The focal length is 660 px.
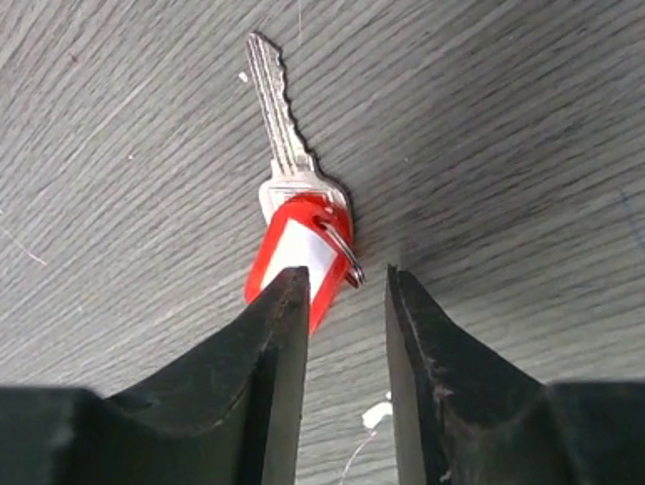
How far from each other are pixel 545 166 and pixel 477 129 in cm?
1.5

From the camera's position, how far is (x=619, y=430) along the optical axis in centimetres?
3.3

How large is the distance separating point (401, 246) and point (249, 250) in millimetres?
44

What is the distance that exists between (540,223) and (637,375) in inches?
1.53

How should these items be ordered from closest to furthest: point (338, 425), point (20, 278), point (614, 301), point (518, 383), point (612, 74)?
1. point (518, 383)
2. point (612, 74)
3. point (614, 301)
4. point (338, 425)
5. point (20, 278)

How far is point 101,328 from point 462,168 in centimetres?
14.7

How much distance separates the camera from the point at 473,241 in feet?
0.45

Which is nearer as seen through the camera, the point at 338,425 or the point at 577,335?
the point at 577,335

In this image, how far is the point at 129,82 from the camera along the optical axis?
0.531 ft

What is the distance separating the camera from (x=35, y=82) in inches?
7.04

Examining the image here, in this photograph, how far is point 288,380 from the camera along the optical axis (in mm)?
105

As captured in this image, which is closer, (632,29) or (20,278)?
(632,29)

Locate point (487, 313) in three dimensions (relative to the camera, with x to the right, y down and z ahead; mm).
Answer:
(36, 16, 144)

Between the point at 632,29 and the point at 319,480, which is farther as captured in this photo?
the point at 319,480

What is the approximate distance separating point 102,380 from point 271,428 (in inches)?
6.82

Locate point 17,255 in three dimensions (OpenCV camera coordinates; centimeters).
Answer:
(-10.3, 0.4, 22.8)

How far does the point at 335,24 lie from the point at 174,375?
0.245 ft

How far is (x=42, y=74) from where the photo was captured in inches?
6.93

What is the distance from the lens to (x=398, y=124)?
0.13m

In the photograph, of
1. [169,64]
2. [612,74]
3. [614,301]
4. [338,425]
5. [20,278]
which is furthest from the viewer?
[20,278]

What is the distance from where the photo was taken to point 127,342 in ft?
0.73

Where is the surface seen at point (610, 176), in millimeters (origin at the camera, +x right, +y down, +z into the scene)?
(52, -12, 115)

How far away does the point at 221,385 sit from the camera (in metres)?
0.08
